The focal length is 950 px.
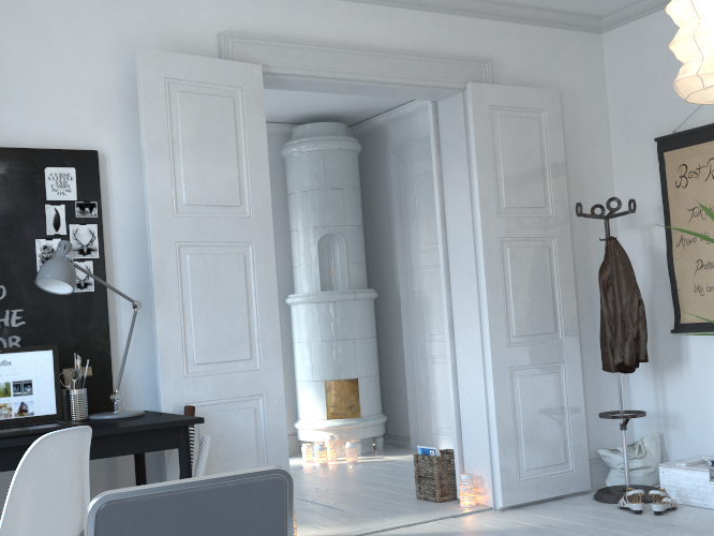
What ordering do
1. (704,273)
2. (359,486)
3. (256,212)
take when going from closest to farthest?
1. (256,212)
2. (704,273)
3. (359,486)

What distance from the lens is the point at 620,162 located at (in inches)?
231

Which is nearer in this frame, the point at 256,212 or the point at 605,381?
the point at 256,212

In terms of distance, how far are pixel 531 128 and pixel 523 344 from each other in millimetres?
1237

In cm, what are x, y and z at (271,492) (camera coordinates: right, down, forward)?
(-17, 45, 188)

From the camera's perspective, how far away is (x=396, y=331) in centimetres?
812

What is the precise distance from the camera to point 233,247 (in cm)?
441

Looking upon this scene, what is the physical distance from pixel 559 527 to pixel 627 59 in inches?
112

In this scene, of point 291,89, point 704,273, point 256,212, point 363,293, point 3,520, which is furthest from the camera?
point 363,293

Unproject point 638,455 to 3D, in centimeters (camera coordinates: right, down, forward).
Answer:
(162, 108, 553)

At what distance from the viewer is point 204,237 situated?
430 cm

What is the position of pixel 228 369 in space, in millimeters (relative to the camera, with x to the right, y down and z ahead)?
(-588, 464, 4327)

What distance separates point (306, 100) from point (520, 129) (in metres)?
2.38

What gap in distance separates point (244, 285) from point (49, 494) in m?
1.83

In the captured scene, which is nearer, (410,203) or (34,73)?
(34,73)

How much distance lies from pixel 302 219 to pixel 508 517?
350 cm

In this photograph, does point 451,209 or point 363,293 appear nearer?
point 451,209

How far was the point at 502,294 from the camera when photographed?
17.3ft

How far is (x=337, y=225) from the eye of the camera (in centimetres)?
774

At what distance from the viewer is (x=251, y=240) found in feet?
14.7

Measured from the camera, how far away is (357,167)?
797 cm

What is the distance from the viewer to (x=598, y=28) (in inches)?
233

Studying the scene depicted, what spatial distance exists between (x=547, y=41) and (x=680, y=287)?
1.64m
